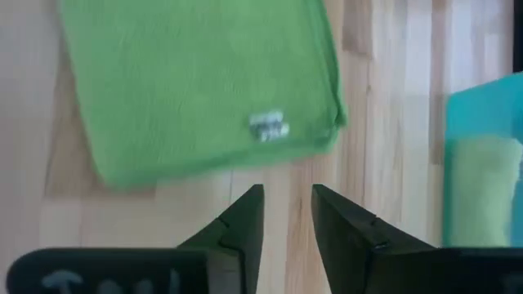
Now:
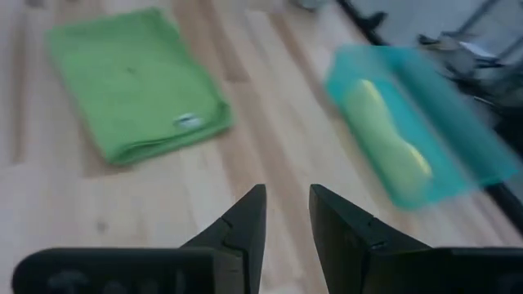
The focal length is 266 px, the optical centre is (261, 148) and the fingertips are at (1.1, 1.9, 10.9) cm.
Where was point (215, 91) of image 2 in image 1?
[336, 88]
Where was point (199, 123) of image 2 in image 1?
[287, 136]
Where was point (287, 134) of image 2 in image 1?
[381, 176]
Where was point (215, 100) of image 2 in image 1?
[327, 103]
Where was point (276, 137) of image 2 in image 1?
[368, 179]
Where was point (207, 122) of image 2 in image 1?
[297, 138]
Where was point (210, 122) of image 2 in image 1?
[302, 138]
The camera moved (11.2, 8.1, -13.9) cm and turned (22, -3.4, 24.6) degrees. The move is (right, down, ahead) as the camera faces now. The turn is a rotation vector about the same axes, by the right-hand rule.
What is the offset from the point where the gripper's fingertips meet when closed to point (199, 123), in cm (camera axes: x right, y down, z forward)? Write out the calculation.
Same point in image 1: (287, 136)
Lens distortion: small
Corrected for the turn = (287, 136) rotated by (-22, 3.4, -24.6) degrees = (319, 224)
Disparity in x = 319 - 199 = 120 px
Pixels from centre = 319 - 261 = 58 px
Depth = (focal length × move right - pixels from centre × move ahead) / disparity = (266 × 11.2 - 58 × (-13.9)) / 120 = (2979.2 - (-806.2)) / 120 = 3785.4 / 120 = 31.5 cm
Right of the camera = (x - centre x) × depth / focal length = (199 - 261) × 31.5 / 266 = -7.3 cm
Down from the camera = (y - centre y) × depth / focal length = (123 - 148) × 31.5 / 266 = -3.0 cm
Offset = (right, down, depth) - fingertips = (-7.3, -3.0, 31.5) - (1.1, 1.9, 10.9) = (-8.4, -4.9, 20.6) cm
Is that point where the fingertips would close? no
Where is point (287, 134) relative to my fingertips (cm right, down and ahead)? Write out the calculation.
Same point in image 1: (381, 176)
Lens distortion: small
Corrected for the turn = (381, 176) rotated by (-22, 3.4, -24.6) degrees = (435, 222)
Disparity in x = 435 - 287 = 148 px
Pixels from centre = 435 - 261 = 174 px
Depth = (focal length × move right - pixels from centre × move ahead) / disparity = (266 × 11.2 - 174 × (-13.9)) / 148 = (2979.2 - (-2418.6)) / 148 = 5397.8 / 148 = 36.5 cm
Right of the camera = (x - centre x) × depth / focal length = (287 - 261) × 36.5 / 266 = 3.6 cm
Down from the camera = (y - centre y) × depth / focal length = (134 - 148) × 36.5 / 266 = -1.9 cm
Offset = (right, down, depth) - fingertips = (3.6, -1.9, 36.5) - (1.1, 1.9, 10.9) = (2.5, -3.8, 25.6) cm
Is that point where the fingertips would close? no
